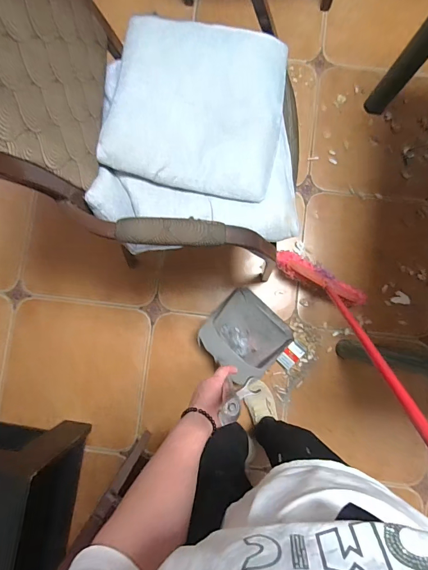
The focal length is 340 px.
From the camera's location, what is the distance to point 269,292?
3.887ft

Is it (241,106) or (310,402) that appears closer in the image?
(241,106)

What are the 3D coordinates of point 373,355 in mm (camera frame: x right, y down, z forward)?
(318, 140, 672)

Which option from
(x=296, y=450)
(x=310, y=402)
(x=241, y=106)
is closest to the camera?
(x=241, y=106)

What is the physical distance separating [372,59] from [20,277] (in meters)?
1.578

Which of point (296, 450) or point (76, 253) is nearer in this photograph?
point (296, 450)

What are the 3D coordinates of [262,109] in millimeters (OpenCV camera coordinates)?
(101, -370, 711)

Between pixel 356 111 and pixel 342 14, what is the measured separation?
454 mm

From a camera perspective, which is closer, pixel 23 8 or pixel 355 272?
pixel 23 8

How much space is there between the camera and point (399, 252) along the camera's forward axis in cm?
122.1

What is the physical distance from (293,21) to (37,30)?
3.703 ft

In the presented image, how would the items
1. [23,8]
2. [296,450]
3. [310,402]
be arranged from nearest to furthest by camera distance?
1. [23,8]
2. [296,450]
3. [310,402]

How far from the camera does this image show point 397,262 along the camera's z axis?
121.1 cm

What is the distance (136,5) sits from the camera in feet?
4.199

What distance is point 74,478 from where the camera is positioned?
3.626 feet

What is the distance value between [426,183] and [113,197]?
1.149 meters

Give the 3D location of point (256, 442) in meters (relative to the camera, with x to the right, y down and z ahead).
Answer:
(0.138, 0.514, 1.099)

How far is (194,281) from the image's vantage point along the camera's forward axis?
124.2 centimetres

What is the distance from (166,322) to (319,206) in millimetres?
700

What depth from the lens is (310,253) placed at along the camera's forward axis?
4.128 feet

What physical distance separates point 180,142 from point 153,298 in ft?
2.071

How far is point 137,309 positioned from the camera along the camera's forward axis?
1209mm

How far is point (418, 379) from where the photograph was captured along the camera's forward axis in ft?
4.392
